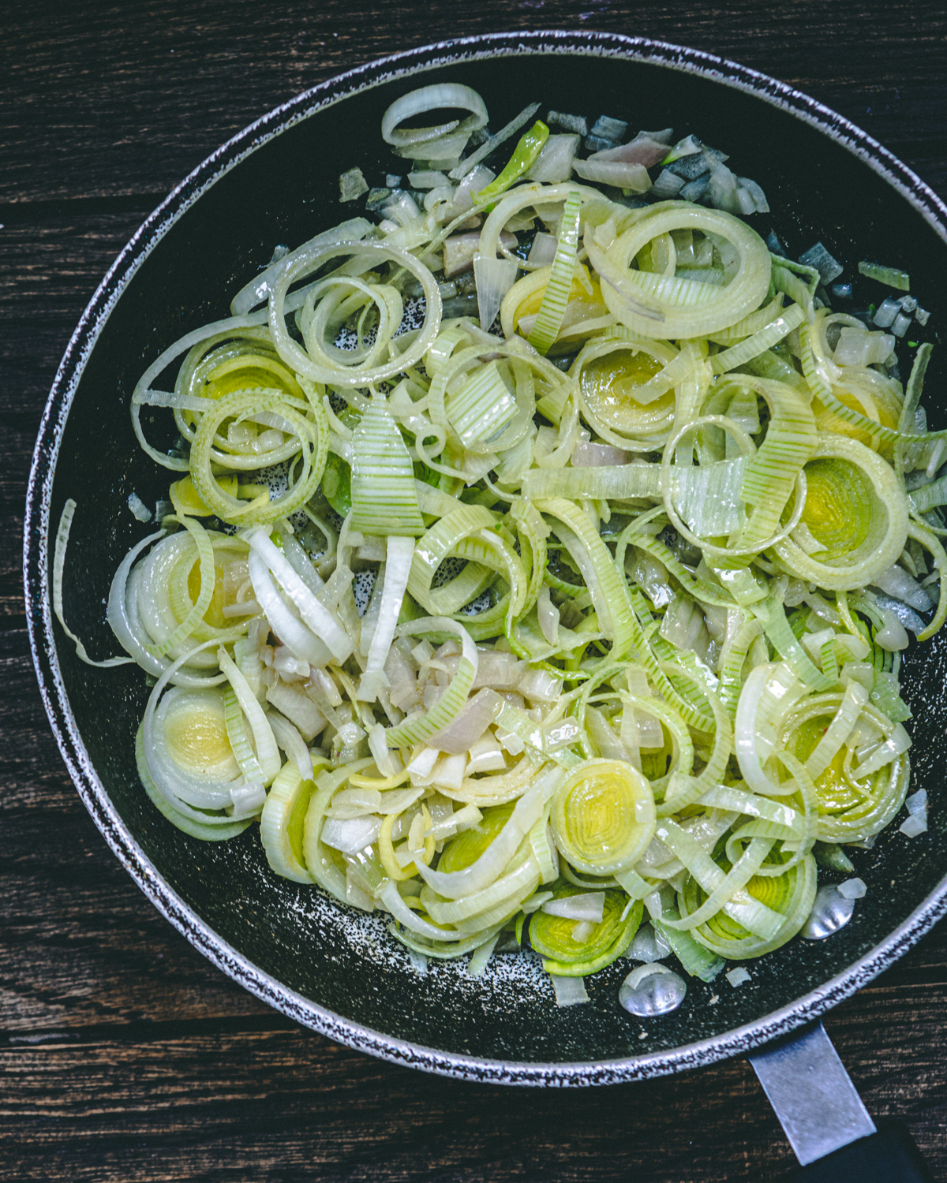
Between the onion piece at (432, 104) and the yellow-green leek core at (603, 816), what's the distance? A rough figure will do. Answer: 183 mm.
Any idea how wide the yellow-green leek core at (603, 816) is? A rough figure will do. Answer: 26 mm.
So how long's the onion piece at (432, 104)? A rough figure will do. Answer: 26 mm.
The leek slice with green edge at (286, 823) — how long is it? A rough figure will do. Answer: 29 mm.
